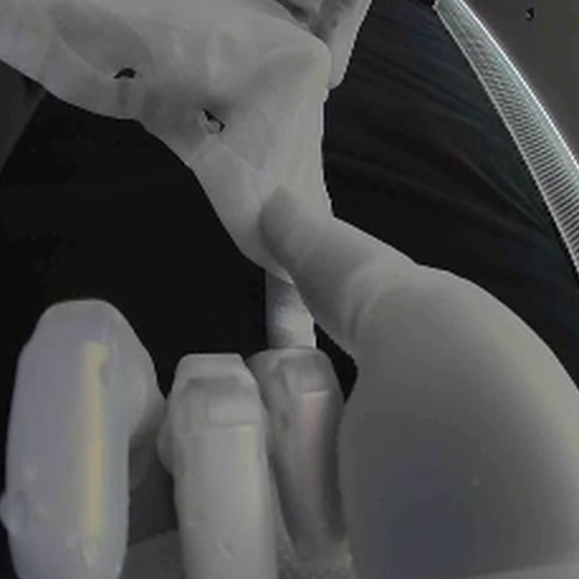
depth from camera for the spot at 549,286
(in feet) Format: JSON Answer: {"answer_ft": 3.3}
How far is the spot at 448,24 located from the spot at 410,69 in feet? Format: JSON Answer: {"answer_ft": 3.8}
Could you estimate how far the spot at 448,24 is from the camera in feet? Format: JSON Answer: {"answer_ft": 7.0}
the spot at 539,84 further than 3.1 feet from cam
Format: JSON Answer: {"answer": true}
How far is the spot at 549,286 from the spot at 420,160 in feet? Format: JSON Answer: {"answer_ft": 2.0}
